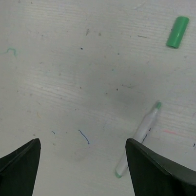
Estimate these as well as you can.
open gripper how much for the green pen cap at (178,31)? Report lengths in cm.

1.3 cm

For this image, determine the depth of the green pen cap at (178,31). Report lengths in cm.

19.7 cm

